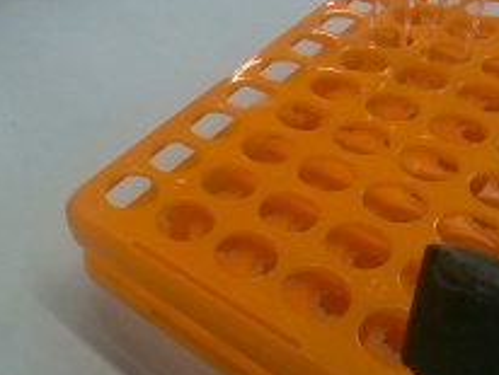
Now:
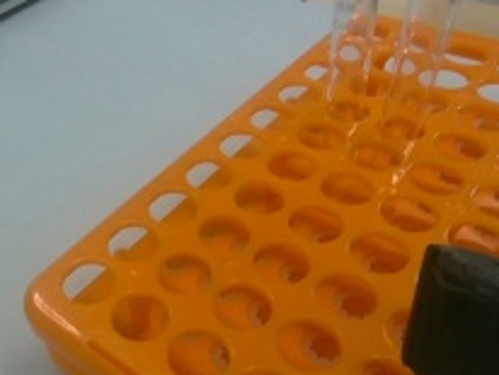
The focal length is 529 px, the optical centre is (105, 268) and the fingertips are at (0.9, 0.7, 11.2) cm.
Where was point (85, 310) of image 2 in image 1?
[130, 215]
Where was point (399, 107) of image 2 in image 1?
[444, 34]
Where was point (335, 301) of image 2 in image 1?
[383, 207]
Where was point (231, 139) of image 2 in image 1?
[272, 65]
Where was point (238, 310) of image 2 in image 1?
[286, 214]
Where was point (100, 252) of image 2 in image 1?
[143, 164]
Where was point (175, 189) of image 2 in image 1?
[218, 109]
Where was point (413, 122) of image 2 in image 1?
[459, 47]
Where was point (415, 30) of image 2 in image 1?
out of view
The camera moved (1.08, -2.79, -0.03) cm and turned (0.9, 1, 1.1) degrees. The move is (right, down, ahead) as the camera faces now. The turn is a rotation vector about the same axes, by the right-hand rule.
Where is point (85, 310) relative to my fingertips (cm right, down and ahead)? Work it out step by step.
Match in image 1: (130, 215)
Lens distortion: small
Without the rotation = (130, 215) rotated by (-0.9, -1, -1.1) degrees = (120, 223)
Parallax in y = 223 - 310 = -87 px
Pixels from centre = 223 - 268 = -45 px
Depth = (focal length · move down - pixels from centre · move ahead) / parallax = (529 · (-2.79) - (-45) · (-0.03)) / (-87) = (-1475.91 - 1.35) / (-87) = -1477.26 / (-87) = 17.0 cm
Right of the camera = (x - centre x) · depth / focal length = (85 - 105) · 17.0 / 529 = -0.6 cm
Down from the camera = (y - centre y) · depth / focal length = (310 - 268) · 17.0 / 529 = 1.3 cm
Offset = (right, down, depth) - fingertips = (-0.6, 1.3, 17.0) - (0.9, 0.7, 11.2) = (-1.5, 0.6, 5.8) cm
If I closed now, would that point be between the fingertips? no
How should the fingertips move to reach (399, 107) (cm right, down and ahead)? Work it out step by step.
Match in image 1: (444, 34)
Lens distortion: small
Without the rotation = (444, 34) rotated by (-0.9, -1, -1.1) degrees = (424, 40)
Parallax in y = 40 - 107 = -67 px
Pixels from centre = 40 - 268 = -228 px
Depth = (focal length · move down - pixels from centre · move ahead) / parallax = (529 · (-2.79) - (-228) · (-0.03)) / (-67) = (-1475.91 - 6.84) / (-67) = -1482.75 / (-67) = 22.1 cm
Right of the camera ≈ 12.4 cm
Down from the camera ≈ -6.8 cm
Offset = (right, down, depth) - fingertips = (12.4, -6.8, 22.1) - (0.9, 0.7, 11.2) = (11.5, -7.5, 10.9) cm
If I closed now, would that point be between the fingertips? no
